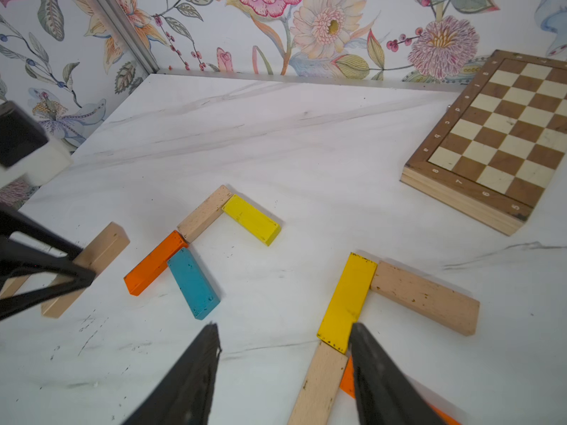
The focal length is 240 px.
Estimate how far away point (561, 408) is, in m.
0.18
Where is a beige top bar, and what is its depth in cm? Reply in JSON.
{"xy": [424, 296], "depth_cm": 22.9}
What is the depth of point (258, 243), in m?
0.32
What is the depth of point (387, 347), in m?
0.23
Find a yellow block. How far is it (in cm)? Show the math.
Location: (348, 294)
Edge pixels: (332, 297), (361, 308)
Apparent size = sqrt((361 - 332)^2 + (308 - 297)^2) = 31 px
Physical size: about 3.0 cm
Depth = focal length * physical size / apparent size = 240 * 3.0 / 31 = 23.2 cm
